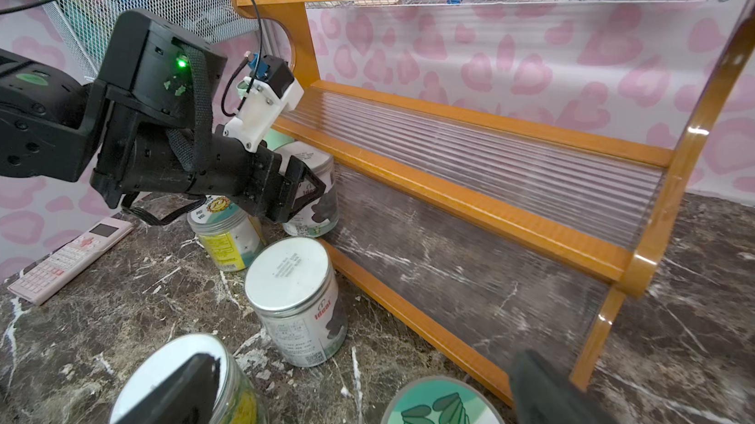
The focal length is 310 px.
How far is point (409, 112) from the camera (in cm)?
39.3
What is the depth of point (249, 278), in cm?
30.1
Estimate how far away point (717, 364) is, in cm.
27.3
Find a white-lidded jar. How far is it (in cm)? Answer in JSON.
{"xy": [291, 287], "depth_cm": 28.4}
